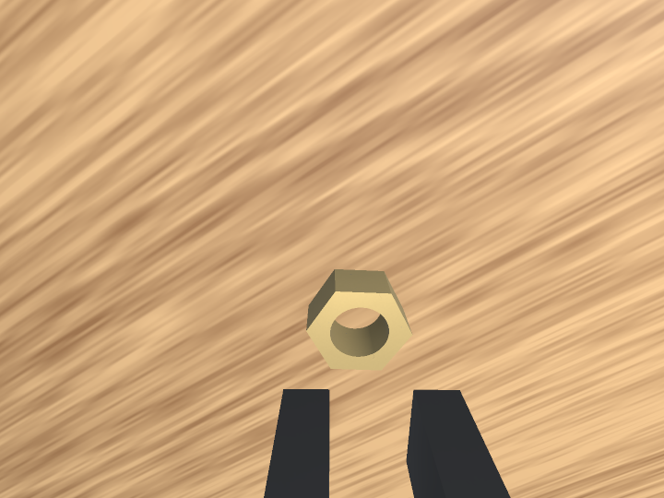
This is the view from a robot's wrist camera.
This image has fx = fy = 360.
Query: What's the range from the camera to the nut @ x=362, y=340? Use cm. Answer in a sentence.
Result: Looking through the camera, the nut @ x=362, y=340 is about 13.6 centimetres away.
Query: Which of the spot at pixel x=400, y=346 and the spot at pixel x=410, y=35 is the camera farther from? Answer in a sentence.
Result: Given the spot at pixel x=400, y=346 and the spot at pixel x=410, y=35, the farther one from the lens is the spot at pixel x=400, y=346.
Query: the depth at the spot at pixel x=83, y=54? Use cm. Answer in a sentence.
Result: The distance from the camera to the spot at pixel x=83, y=54 comes out to 10.5 centimetres.
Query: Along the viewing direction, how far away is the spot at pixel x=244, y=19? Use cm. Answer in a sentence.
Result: The depth at the spot at pixel x=244, y=19 is 10.2 centimetres.
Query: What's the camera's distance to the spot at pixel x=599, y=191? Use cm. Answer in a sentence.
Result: The range from the camera to the spot at pixel x=599, y=191 is 12.3 centimetres.
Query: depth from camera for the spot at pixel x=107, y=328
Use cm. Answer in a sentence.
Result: Relative to the camera, the spot at pixel x=107, y=328 sits at a depth of 14.2 centimetres.
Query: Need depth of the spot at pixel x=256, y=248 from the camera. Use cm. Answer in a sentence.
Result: The spot at pixel x=256, y=248 lies at roughly 12.9 centimetres from the camera.
